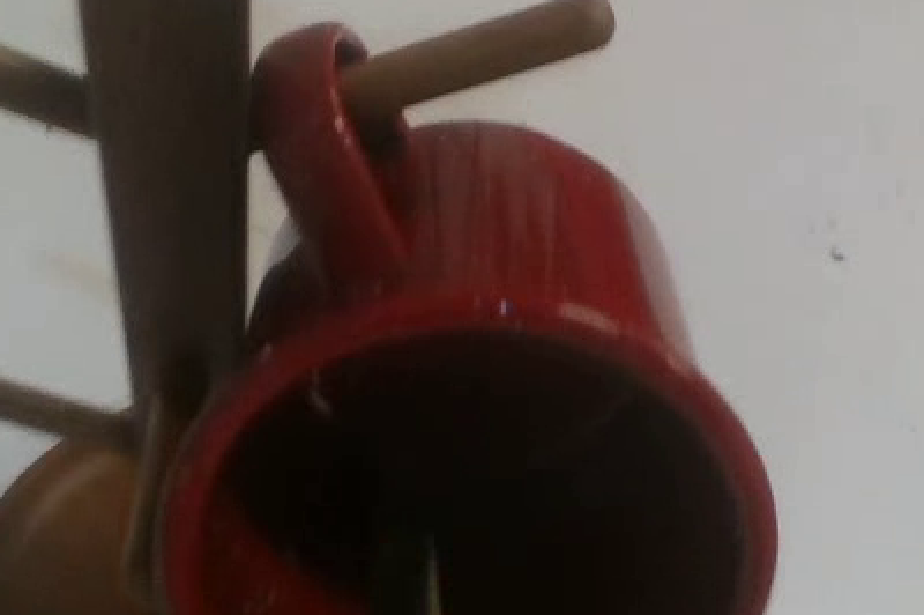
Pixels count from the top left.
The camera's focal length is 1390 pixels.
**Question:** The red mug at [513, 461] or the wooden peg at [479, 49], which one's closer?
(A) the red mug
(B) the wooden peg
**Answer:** (B) the wooden peg

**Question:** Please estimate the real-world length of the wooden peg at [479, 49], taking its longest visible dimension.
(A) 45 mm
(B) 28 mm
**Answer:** (A) 45 mm

